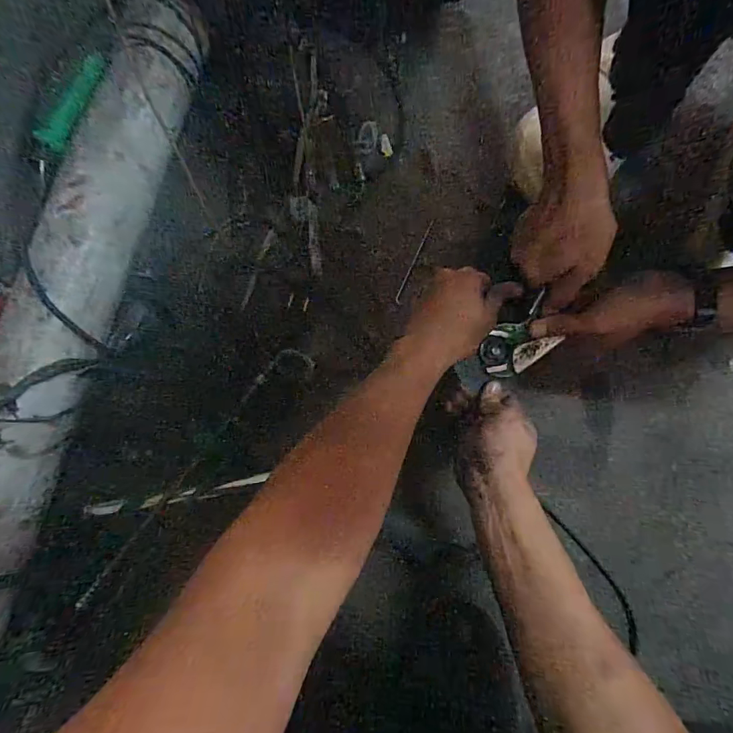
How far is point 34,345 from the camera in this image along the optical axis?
383mm

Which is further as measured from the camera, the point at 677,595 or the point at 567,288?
the point at 677,595

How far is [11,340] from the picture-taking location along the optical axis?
0.38m

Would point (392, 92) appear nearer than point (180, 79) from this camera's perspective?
No

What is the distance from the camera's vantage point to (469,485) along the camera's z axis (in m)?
0.38

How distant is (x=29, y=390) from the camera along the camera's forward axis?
37.3 centimetres

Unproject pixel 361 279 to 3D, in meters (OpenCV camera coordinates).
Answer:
(-0.006, -0.105, 0.504)

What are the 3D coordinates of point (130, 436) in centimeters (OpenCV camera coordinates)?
(-24.6, 7.3, 43.4)

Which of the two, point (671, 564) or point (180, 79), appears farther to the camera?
point (671, 564)

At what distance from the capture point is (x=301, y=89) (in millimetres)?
499

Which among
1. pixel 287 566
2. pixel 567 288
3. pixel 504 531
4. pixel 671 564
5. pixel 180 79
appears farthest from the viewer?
pixel 671 564

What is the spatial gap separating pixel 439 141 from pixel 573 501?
1.537 feet

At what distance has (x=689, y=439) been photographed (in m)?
0.52

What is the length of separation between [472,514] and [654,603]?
0.944ft

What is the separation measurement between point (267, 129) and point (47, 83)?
0.682 feet

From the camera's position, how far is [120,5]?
0.40m

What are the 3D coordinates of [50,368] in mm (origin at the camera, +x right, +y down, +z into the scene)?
(-289, 2, 383)

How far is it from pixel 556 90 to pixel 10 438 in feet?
1.83

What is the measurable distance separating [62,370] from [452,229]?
1.446 feet

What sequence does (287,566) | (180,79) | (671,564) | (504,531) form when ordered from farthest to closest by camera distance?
(671,564) > (180,79) > (504,531) > (287,566)

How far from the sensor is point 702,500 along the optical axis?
515 mm

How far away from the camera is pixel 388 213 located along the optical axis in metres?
0.52

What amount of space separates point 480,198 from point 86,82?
42.2 centimetres
